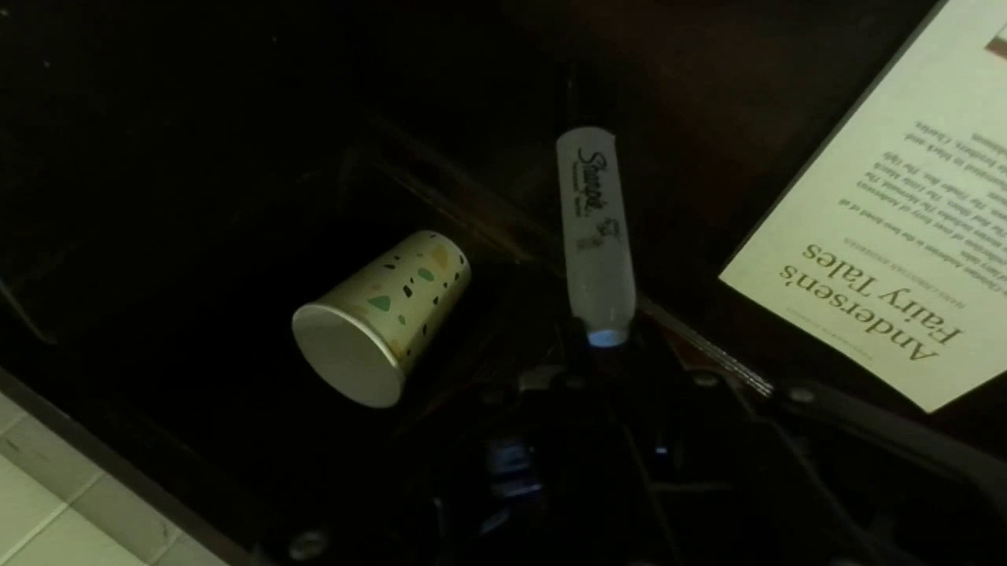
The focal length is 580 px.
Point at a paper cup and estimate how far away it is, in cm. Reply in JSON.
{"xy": [385, 314], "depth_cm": 35.3}
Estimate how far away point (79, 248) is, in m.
0.259
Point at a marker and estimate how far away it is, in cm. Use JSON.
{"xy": [595, 237], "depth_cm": 17.2}
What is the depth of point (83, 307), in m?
0.268
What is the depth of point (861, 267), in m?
0.279
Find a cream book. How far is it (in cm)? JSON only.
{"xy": [873, 237], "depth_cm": 26.9}
